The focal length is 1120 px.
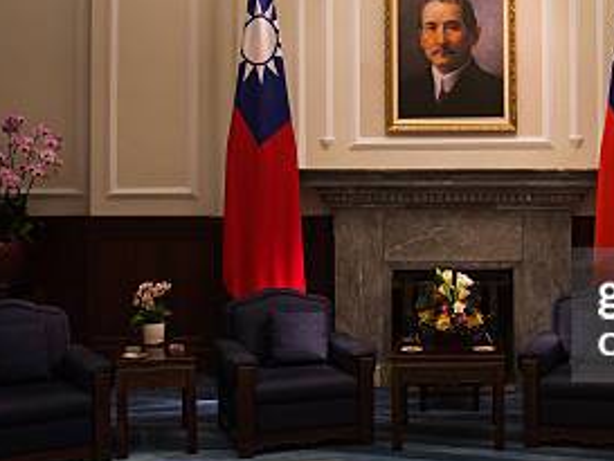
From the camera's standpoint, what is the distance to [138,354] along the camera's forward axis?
648 centimetres

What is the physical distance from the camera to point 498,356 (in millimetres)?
6111

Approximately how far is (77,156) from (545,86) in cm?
365

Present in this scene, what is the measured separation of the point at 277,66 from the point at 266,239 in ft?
3.89

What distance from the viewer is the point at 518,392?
314 inches

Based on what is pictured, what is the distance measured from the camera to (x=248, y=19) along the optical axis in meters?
7.84

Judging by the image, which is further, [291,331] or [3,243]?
[3,243]

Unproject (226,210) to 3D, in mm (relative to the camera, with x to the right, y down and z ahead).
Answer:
(-547, -142, 7819)

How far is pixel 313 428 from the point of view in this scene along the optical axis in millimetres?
6309

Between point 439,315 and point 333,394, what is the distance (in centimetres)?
74

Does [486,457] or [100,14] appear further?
[100,14]

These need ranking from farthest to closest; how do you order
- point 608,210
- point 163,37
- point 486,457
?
point 163,37
point 608,210
point 486,457

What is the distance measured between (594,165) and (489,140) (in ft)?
2.61

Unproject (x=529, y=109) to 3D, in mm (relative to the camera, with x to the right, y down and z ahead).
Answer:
(1639, -894, 8132)

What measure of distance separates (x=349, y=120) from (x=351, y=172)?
0.45 meters

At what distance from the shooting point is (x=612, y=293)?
6.92 metres

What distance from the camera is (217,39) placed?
8485 millimetres

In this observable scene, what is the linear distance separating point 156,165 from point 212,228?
0.64 metres

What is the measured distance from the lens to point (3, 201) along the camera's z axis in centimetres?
847

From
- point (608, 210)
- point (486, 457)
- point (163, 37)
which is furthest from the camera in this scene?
point (163, 37)

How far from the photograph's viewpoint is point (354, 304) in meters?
8.28

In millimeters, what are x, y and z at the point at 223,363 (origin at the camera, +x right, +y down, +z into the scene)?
(-461, 747, 6518)

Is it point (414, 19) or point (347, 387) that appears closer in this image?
point (347, 387)
